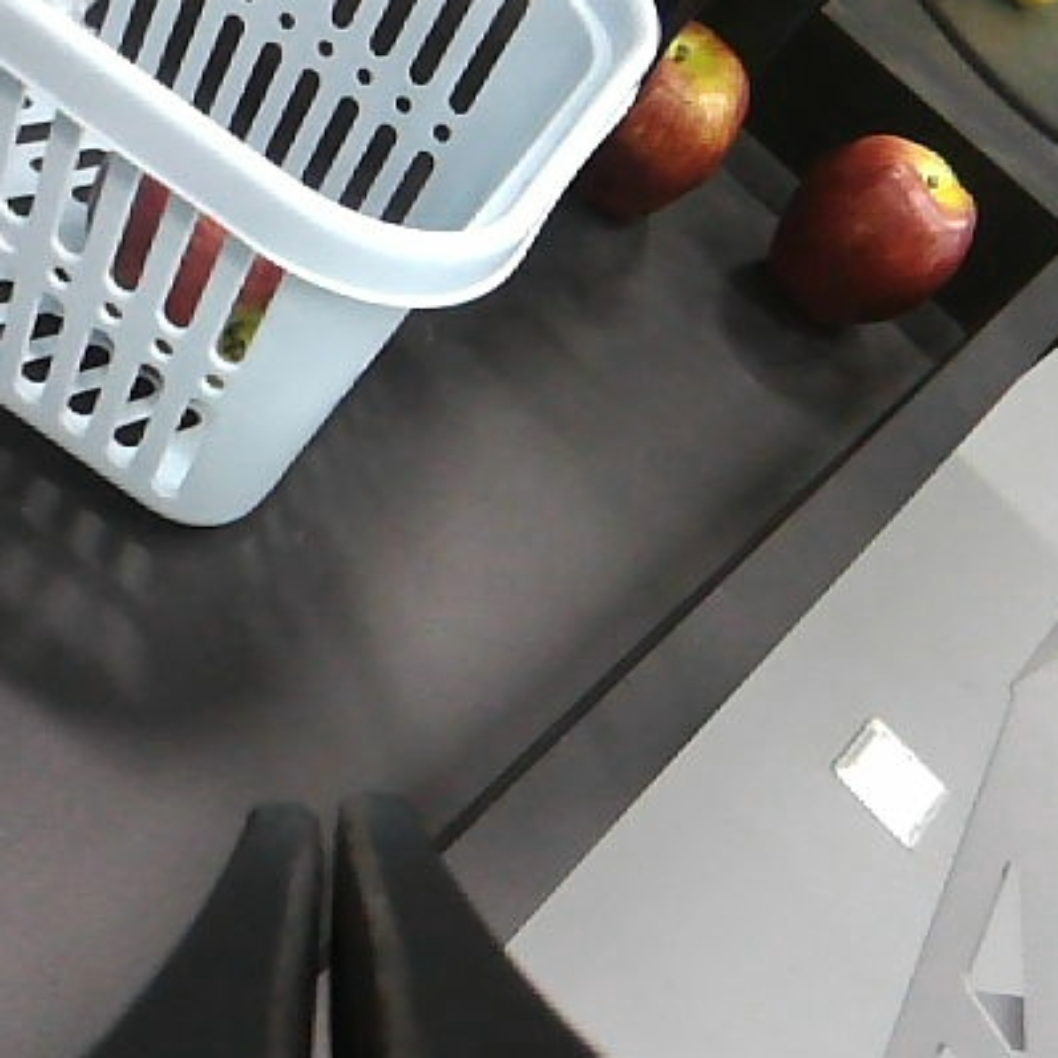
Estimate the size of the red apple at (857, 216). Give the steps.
Actual size ≈ 7.6 cm
Edges: (817, 163), (921, 301)
Size in pixels = sqrt((921 - 817)^2 + (301 - 163)^2) = 173 px
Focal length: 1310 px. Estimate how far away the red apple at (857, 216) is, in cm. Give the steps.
Depth = focal length * actual size / size in pixels = 1310 * 7.6 / 173 = 57.5 cm
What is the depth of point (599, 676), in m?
0.444
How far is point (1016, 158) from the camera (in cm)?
64.6
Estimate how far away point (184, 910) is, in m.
0.341
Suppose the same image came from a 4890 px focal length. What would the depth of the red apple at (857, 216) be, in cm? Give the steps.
Depth = focal length * actual size / size in pixels = 4890 * 7.6 / 173 = 214.8 cm
